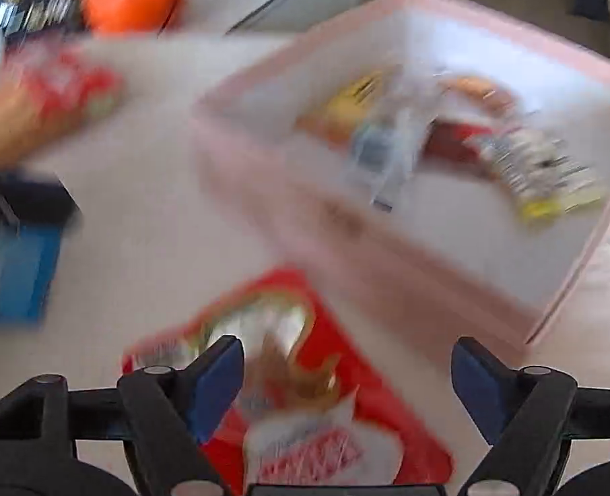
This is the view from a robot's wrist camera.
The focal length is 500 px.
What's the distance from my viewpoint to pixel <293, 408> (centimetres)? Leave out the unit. 20.3
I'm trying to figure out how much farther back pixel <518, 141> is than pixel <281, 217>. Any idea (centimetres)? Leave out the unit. 4.4
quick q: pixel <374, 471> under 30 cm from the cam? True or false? true
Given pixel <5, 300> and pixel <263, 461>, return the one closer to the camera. pixel <263, 461>
